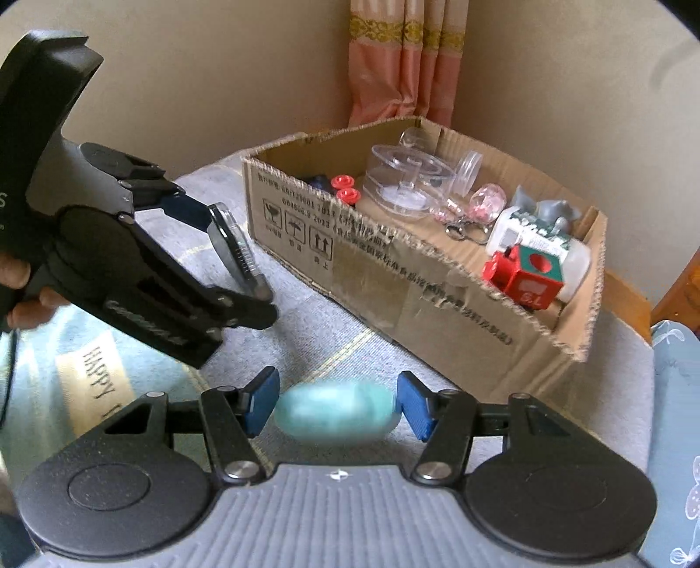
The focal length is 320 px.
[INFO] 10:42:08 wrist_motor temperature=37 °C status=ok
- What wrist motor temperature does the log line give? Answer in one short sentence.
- The wrist motor temperature is 37 °C.
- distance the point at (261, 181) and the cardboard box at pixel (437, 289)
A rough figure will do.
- 14 cm
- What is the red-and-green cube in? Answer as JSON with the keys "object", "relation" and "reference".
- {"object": "red-and-green cube", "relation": "in", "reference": "cardboard box"}
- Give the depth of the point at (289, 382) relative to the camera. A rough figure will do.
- 19 cm
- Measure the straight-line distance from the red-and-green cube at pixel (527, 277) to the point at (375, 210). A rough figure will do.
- 15 cm
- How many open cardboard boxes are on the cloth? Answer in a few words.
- One box
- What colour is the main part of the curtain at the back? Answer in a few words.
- Pink
